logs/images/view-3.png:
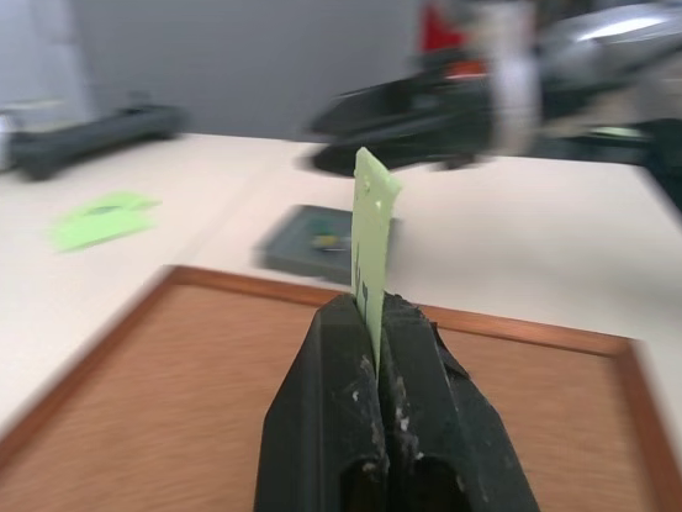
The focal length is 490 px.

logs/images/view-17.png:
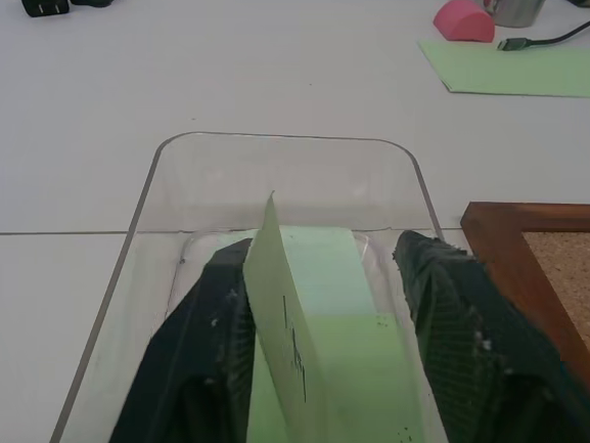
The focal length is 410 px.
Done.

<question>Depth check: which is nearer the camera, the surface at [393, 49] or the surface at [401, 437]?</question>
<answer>It looks like the surface at [401, 437] is nearer.</answer>
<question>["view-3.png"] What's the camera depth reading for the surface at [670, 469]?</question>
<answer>The depth is 205 mm.</answer>
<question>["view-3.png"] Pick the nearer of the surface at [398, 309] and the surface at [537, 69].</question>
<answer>the surface at [398, 309]</answer>
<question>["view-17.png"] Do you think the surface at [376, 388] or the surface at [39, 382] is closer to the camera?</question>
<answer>The surface at [376, 388] is the nearer one.</answer>
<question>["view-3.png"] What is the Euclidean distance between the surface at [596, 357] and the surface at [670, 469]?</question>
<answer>approx 69 mm</answer>
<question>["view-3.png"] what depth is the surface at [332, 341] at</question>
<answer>About 72 mm from the camera.</answer>
